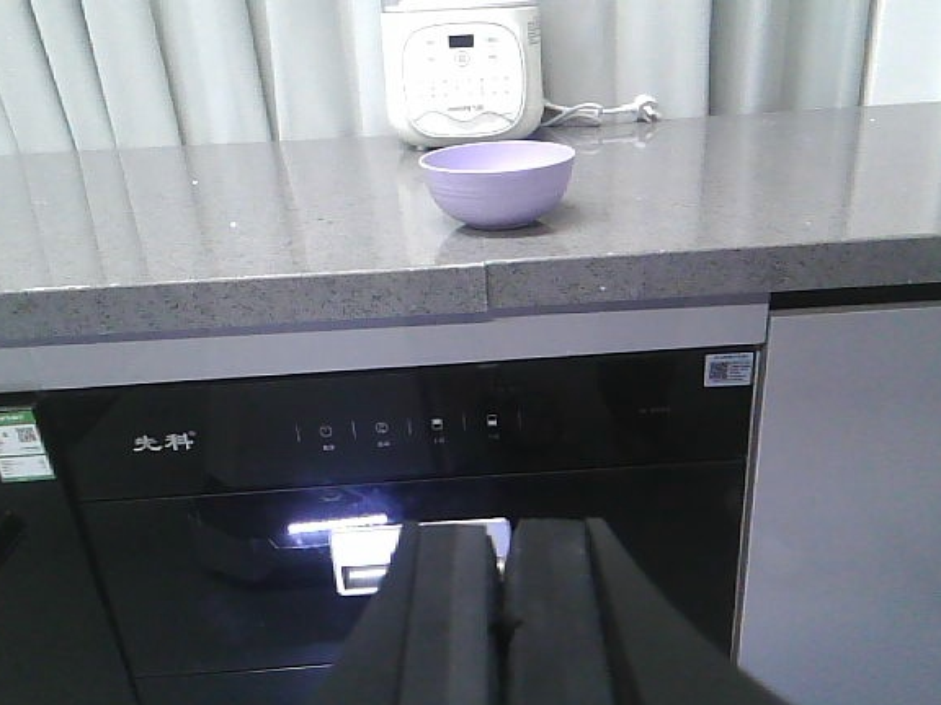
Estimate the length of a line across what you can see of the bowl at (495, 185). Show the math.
Physical size ≈ 11.4 cm
Edge pixels: (428, 185), (566, 185)
Size in pixels = 566 − 428 = 138 px
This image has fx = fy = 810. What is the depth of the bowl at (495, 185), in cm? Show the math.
Depth = focal length × physical size / size in pixels = 810 × 11.4 / 138 = 66.9 cm
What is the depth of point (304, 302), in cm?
62.4
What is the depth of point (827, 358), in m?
0.670
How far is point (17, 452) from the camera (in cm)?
67.7
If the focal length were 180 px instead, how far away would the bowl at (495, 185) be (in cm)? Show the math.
Depth = focal length × physical size / size in pixels = 180 × 11.4 / 138 = 14.9 cm
